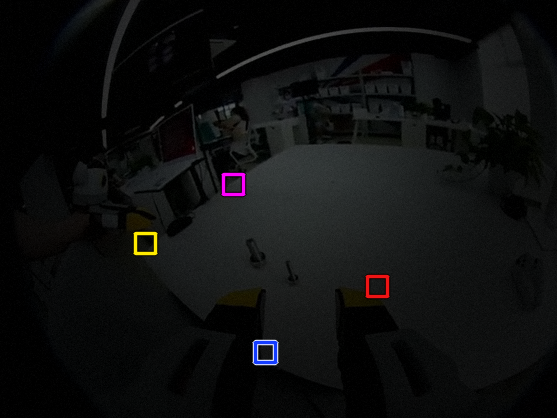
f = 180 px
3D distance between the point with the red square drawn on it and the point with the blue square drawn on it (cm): 22
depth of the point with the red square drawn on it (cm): 29
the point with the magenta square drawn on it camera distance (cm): 85
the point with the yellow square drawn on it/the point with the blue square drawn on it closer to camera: point with the blue square drawn on it
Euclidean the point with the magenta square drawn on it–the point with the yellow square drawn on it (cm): 237
